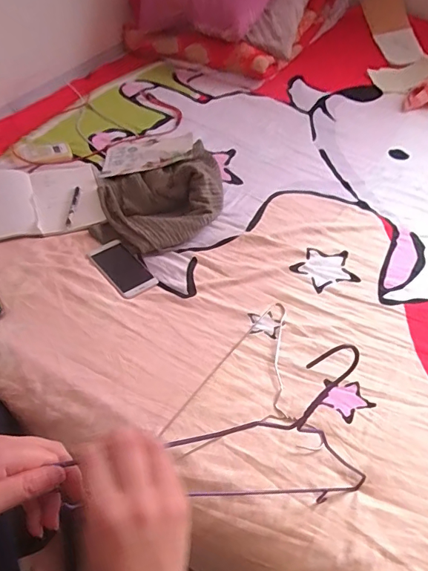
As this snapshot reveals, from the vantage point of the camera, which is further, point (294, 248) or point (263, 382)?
point (294, 248)

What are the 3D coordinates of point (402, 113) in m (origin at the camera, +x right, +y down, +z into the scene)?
(0.515, -0.451, 1.272)

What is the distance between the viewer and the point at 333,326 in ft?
2.468

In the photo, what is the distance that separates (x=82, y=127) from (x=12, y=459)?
3.197 feet

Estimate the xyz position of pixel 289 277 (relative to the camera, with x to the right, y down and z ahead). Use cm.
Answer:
(14.5, -0.9, 83.3)

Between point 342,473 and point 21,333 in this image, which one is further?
point 21,333

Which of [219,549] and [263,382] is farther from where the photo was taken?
[263,382]

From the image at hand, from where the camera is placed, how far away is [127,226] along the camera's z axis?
2.866ft

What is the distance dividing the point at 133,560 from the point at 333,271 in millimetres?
685

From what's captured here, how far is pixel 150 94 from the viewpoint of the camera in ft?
4.159

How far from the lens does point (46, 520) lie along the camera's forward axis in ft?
1.031

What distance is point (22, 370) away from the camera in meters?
0.633

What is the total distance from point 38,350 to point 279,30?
3.775 feet

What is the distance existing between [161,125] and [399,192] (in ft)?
1.959

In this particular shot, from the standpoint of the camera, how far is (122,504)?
26.4cm

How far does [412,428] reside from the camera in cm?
61.4

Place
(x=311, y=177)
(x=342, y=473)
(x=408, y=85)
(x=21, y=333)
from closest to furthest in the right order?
(x=342, y=473), (x=21, y=333), (x=311, y=177), (x=408, y=85)

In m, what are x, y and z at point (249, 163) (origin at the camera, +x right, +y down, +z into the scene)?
(0.085, -0.278, 1.086)

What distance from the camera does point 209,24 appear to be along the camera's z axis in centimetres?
126.4

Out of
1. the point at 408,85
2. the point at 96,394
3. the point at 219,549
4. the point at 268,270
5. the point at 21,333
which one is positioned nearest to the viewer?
the point at 219,549

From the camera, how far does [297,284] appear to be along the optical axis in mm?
823

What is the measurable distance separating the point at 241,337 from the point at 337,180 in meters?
0.512

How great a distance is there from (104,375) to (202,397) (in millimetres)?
157
